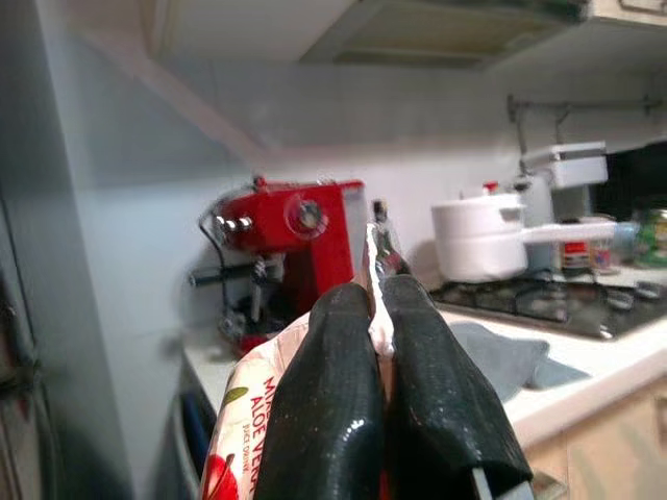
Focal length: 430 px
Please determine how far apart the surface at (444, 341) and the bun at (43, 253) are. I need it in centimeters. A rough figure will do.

Bun not visible

